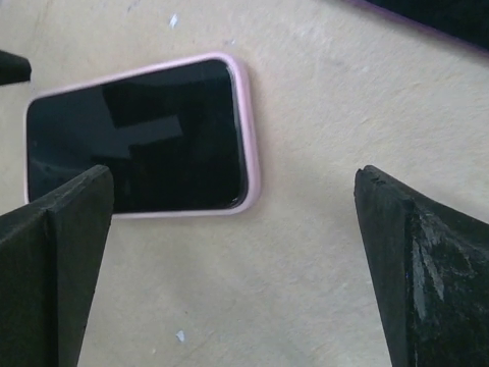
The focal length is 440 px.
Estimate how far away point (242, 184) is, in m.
0.199
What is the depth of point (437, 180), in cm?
17.4
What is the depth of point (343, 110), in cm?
19.1
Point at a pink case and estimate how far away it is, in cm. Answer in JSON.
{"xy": [237, 70], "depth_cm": 20.3}
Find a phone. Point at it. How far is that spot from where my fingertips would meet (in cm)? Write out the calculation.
Where the fingertips would meet: pixel (233, 175), depth: about 15.0 cm
Phone: pixel (156, 121), depth: about 22.1 cm
Ahead = object depth - fingertip depth = 22.1 - 15.0 = 7.1 cm
Right of the fingertips: about -3.9 cm
Down from the fingertips: about -1.9 cm
Total distance = sqrt(ahead^2 + right^2 + down^2) = sqrt(7.1^2 + (-3.9)^2 + (-1.9)^2) = 8.3 cm
